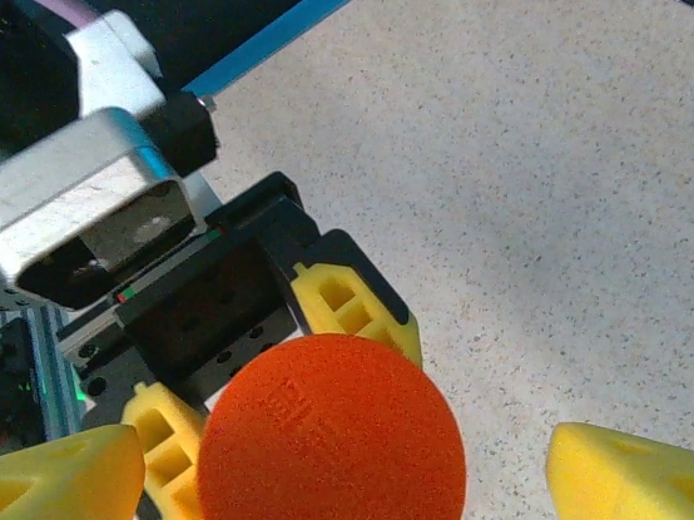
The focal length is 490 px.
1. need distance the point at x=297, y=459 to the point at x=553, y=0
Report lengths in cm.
58.3
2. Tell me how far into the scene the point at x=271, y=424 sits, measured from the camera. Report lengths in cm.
8.8
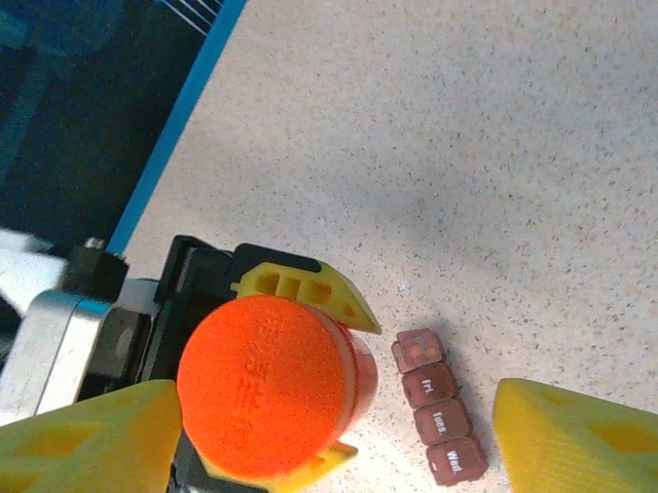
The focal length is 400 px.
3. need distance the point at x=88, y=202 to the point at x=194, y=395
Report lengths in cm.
66.9
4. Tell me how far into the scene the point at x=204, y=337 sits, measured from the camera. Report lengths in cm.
11.3
